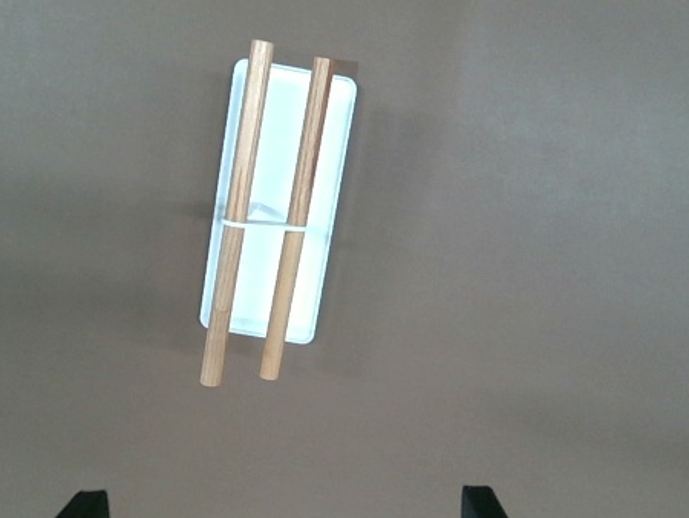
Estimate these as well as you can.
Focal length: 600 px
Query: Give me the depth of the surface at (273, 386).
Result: I'd say 559 mm.
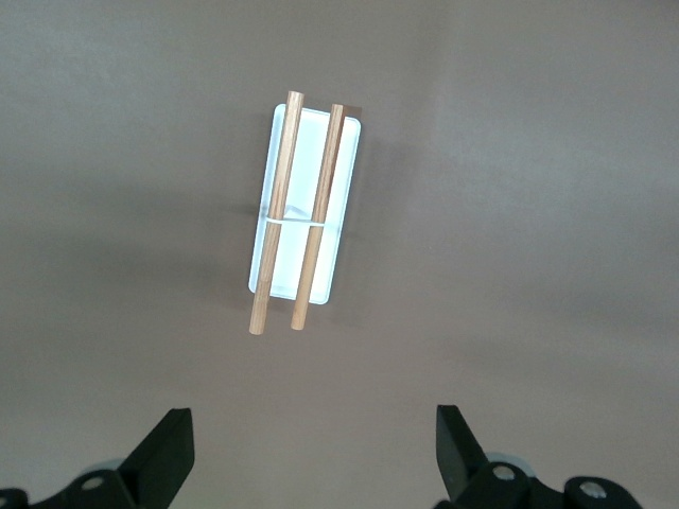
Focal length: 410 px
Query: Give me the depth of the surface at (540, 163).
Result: I'd say 523 mm.
